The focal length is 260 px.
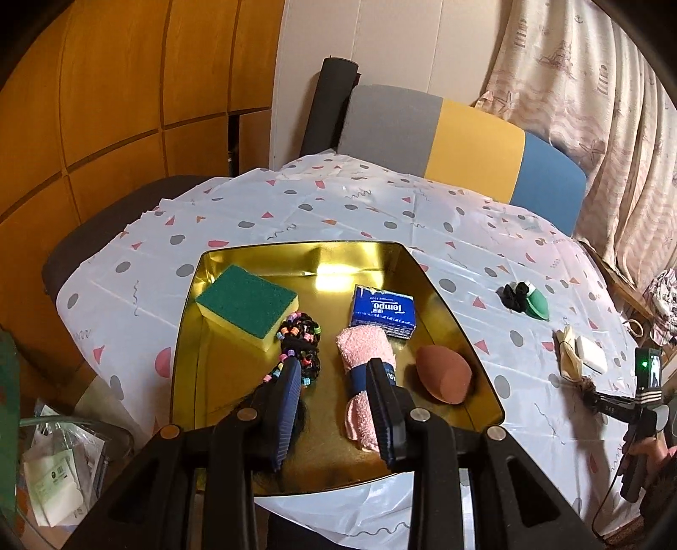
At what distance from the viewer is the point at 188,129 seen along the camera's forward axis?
72.5 cm

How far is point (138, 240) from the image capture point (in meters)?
0.390

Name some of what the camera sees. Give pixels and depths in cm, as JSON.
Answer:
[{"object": "gold tray", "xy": [191, 339], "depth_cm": 23.3}]

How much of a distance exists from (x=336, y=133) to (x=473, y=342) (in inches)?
42.50

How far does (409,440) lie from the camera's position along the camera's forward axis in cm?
6.8

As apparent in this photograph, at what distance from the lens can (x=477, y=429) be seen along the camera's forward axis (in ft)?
0.680

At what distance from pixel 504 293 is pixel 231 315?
42.5cm

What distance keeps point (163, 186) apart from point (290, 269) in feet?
1.902

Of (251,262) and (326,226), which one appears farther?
(326,226)

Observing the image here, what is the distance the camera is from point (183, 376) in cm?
19.3

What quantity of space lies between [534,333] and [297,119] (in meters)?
1.444

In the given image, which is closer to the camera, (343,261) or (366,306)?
(366,306)

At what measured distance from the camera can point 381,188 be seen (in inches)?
25.20

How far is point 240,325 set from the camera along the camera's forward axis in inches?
9.84

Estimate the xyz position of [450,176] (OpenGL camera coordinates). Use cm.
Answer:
(46.8, 47.3, -88.1)

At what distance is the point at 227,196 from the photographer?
0.523 meters

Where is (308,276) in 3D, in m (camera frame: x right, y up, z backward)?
(-0.033, 0.027, -0.360)

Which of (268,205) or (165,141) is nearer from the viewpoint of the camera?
(268,205)
